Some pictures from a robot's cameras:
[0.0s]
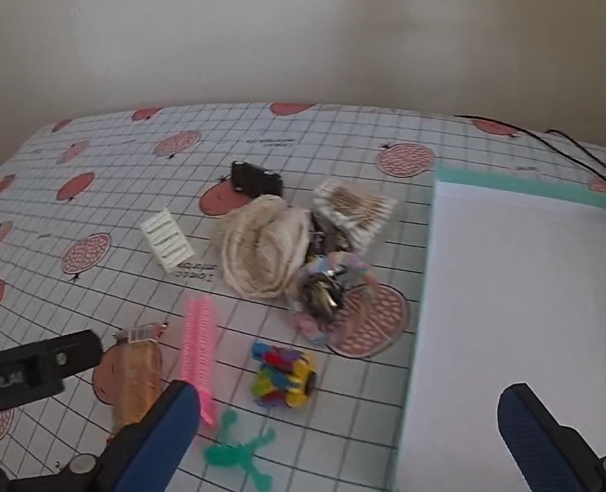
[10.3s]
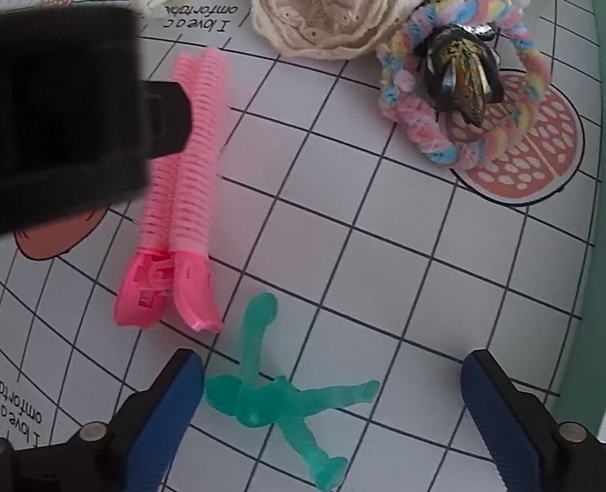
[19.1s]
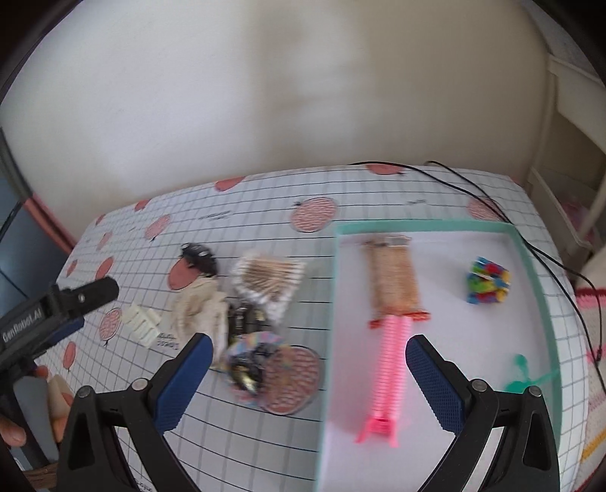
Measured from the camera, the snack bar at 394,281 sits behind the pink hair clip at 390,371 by 1.9 in.
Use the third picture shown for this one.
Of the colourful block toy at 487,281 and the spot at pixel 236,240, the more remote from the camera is the spot at pixel 236,240.
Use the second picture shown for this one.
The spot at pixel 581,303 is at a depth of 4.4 in.
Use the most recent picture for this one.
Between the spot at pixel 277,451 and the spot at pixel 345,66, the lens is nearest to the spot at pixel 277,451.
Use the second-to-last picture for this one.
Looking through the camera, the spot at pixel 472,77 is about 4.1 in away.
